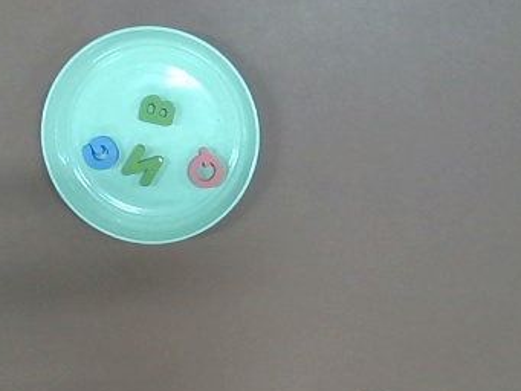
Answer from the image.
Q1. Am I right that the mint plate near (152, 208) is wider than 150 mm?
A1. yes

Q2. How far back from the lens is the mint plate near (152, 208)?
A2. ~56.9 cm

